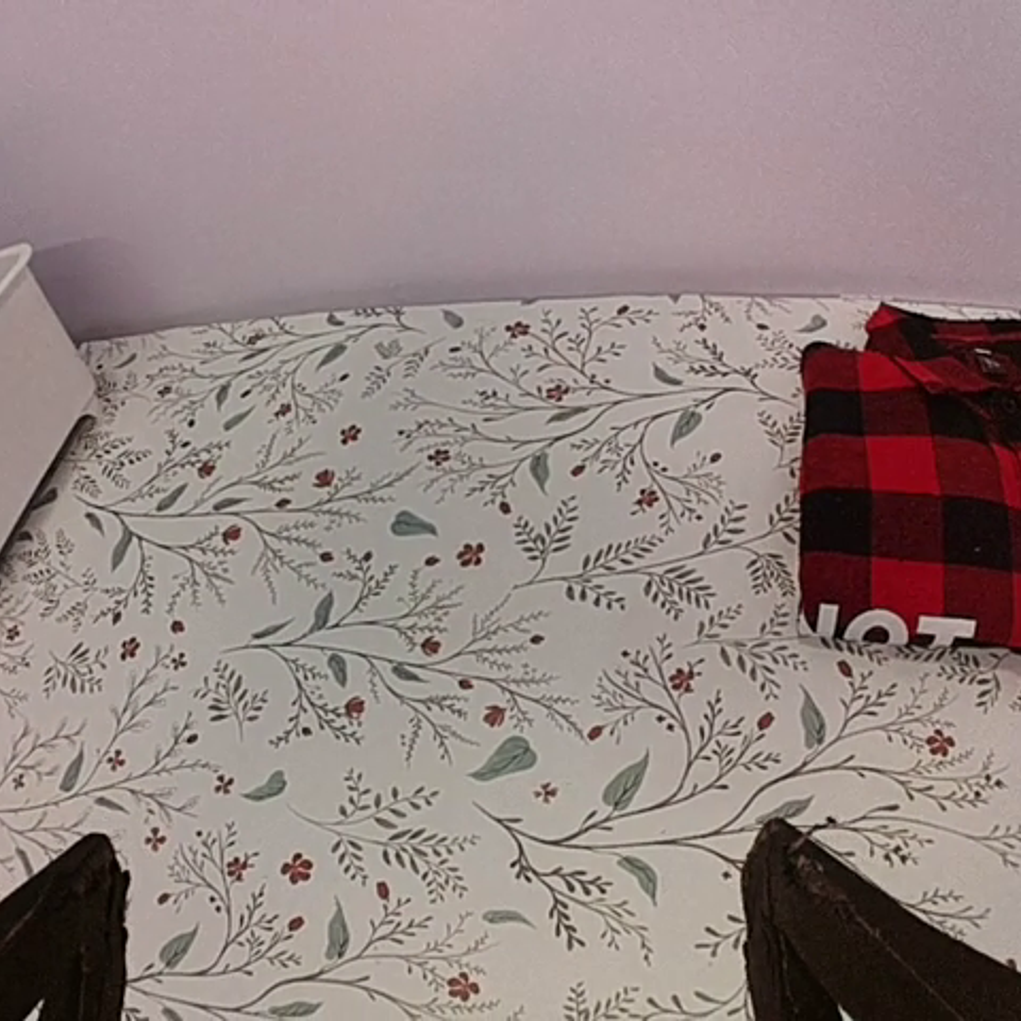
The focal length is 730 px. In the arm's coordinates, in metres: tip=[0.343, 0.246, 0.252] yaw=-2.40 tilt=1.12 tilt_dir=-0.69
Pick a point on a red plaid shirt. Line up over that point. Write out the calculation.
Red plaid shirt: pixel (953, 452)
Where the gripper would land: (589, 945)
Offset right in the image ~ 0.229 m
Offset up in the image ~ 0.192 m
Image right, in the arm's axes = (cos(yaw), sin(yaw)) = (cos(-2.40), sin(-2.40)) = (-0.737, -0.675)
Image up, in the arm's axes = (-sin(yaw), cos(yaw)) = (0.675, -0.737)
Move = offset right * image right + offset up * image up = 0.229 * (-0.737, -0.675) + 0.192 * (0.675, -0.737) = (-0.039, -0.296) m
Target = tip + move = (0.343, 0.246) + (-0.039, -0.296) = (0.304, -0.050) m
Length of the move = sqrt((-0.039)**2 + (-0.296)**2) = 0.299 m
Lined up before the move (within 0.02 m)? 0.299 >= 0.02, so no
